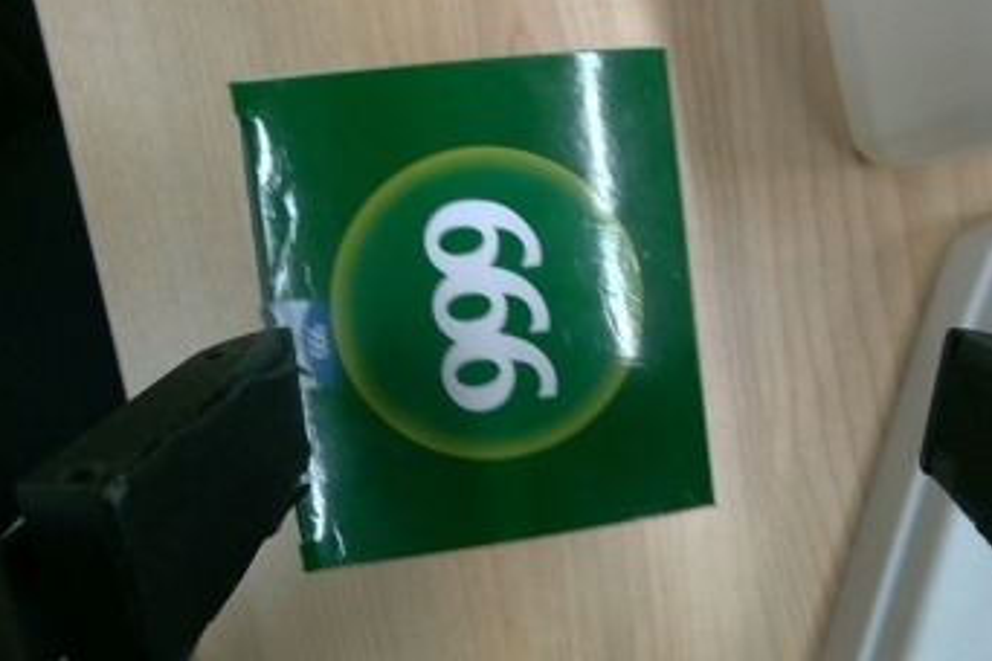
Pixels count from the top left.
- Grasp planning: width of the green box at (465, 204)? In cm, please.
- Looks like 7.0cm.
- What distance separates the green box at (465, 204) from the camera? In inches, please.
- Its depth is about 4.3in.
